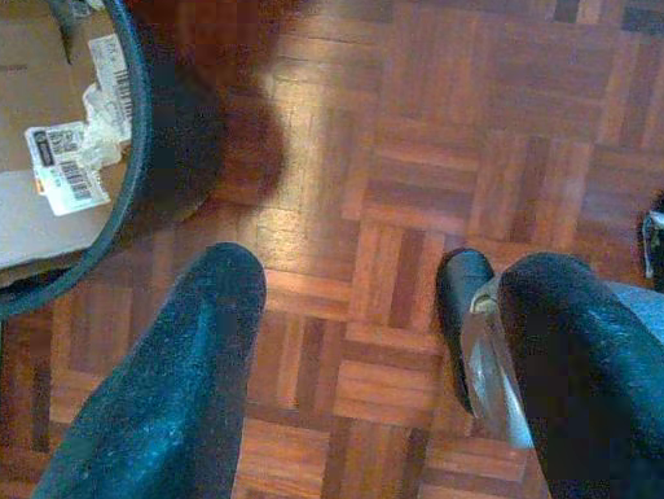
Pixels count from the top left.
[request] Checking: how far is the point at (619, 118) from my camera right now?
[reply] Roughly 59.6 cm.
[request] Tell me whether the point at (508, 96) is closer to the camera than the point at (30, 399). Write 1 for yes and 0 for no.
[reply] 1
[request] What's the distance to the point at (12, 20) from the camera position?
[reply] Roughly 45.0 cm.
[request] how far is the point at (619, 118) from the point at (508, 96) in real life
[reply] Roughly 13.0 cm.
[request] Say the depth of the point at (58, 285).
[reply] Roughly 37.3 cm.
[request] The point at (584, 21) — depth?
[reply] Roughly 58.5 cm.
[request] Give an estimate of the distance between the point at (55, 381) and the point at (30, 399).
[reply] Roughly 4.4 cm.
